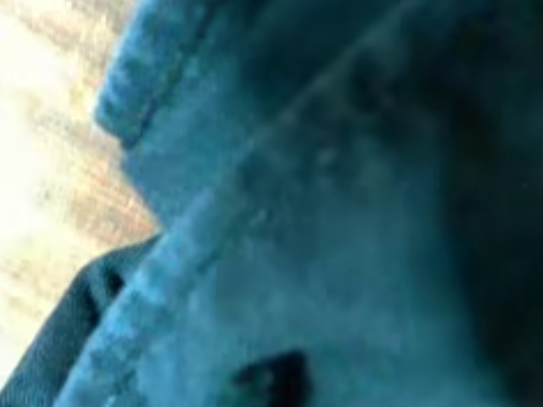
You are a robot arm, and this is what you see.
> If I drew a straight line from point (426,249) to point (199,116), how long would it be, in centimeters? Return JSON.
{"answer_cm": 3.1}
> If I'm looking through this camera, how far away is point (19,28), in centimeters? Return JSON.
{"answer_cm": 8.7}
> Find the distance between point (194,357) and the camera. (Unit: centimeters) Return JSON.
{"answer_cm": 9.1}
> Tell me the distance from the camera to point (180,371). (Unit: centimeters) Return JSON.
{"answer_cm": 9.2}
> Could you tell me how far apart point (19,28) and point (180,371) really are, in centimeters? Return JSON.
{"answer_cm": 4.3}
> Point (199,116) — depth, in centimeters? Return JSON.
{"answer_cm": 8.9}
